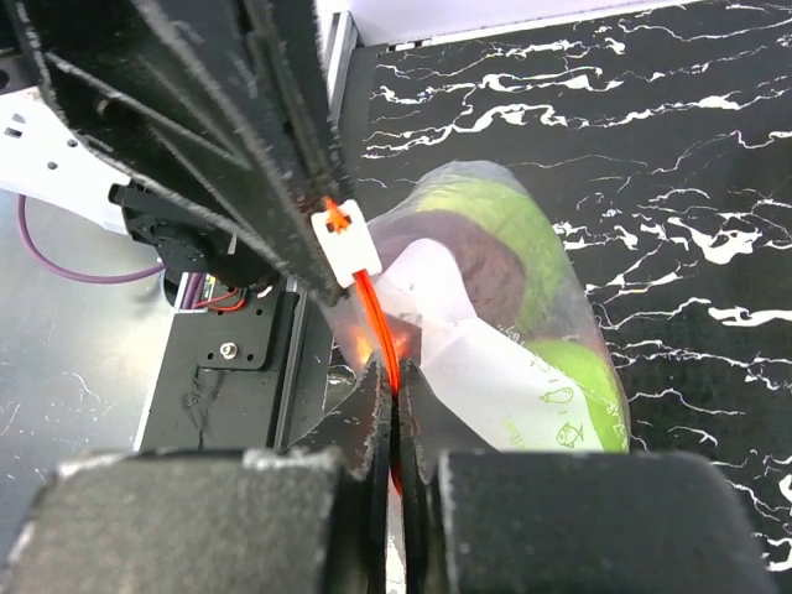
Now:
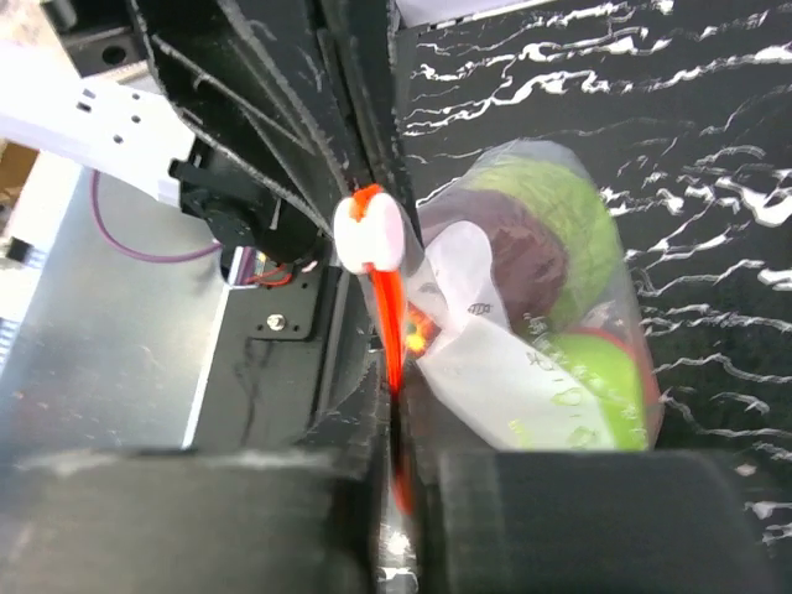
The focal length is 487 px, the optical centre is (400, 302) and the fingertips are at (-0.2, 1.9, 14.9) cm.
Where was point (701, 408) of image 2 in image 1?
[658, 441]
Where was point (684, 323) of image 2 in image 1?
[640, 358]
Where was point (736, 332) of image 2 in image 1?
[689, 366]
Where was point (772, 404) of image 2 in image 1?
[721, 437]
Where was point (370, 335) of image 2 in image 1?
[328, 364]
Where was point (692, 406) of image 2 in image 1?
[649, 440]
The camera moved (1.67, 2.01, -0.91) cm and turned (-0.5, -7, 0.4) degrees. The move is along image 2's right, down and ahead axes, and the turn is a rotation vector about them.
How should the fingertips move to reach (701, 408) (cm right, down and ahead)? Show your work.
Same point in image 1: (658, 441)
Lens distortion: small
Corrected for the turn = (658, 441) rotated by (0.5, 7, -0.4) degrees = (740, 445)
Shift in x = 740 − 701 = 39 px
Pixels from centre = 740 − 400 = 340 px
Depth = (focal length × move right − pixels from centre × move ahead) ÷ shift = (487 × 1.67 − 340 × (-0.91)) ÷ 39 = (813.29 − (-309.4)) ÷ 39 = 1122.69 ÷ 39 = 28.8 cm
Right of the camera ≈ 18.0 cm
Down from the camera ≈ 6.4 cm
Offset = (right, down, depth) − fingertips = (18.0, 6.4, 28.8) − (-0.2, 1.9, 14.9) = (18.2, 4.5, 13.9) cm
If I closed now, would that point be between the fingertips? no
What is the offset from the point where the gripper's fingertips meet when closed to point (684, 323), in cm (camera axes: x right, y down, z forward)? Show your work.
Same point in image 1: (640, 358)
Lens distortion: small
Corrected for the turn = (640, 358) rotated by (0.5, 7, -0.4) degrees = (719, 356)
Shift in x = 719 − 684 = 35 px
Pixels from centre = 719 − 400 = 319 px
Depth = (focal length × move right − pixels from centre × move ahead) ÷ shift = (487 × 1.67 − 319 × (-0.91)) ÷ 35 = (813.29 − (-290.29)) ÷ 35 = 1103.58 ÷ 35 = 31.5 cm
Right of the camera ≈ 18.7 cm
Down from the camera ≈ 1.4 cm
Offset = (right, down, depth) − fingertips = (18.7, 1.4, 31.5) − (-0.2, 1.9, 14.9) = (18.9, -0.5, 16.6) cm
If I closed now, would that point be between the fingertips? no
